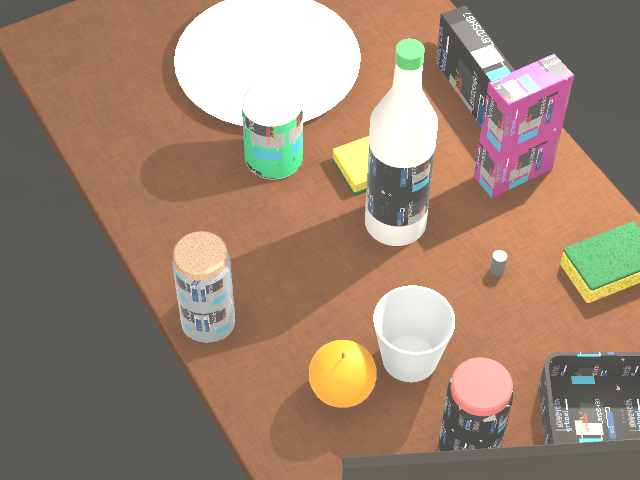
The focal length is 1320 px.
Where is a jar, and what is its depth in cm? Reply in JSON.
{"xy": [476, 406], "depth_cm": 131.0}
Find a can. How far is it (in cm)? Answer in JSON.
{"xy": [273, 129], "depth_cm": 158.7}
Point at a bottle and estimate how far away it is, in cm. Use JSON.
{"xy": [401, 153], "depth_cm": 146.8}
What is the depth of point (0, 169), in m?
2.564
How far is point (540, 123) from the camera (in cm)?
158.1
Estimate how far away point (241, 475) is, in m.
2.185
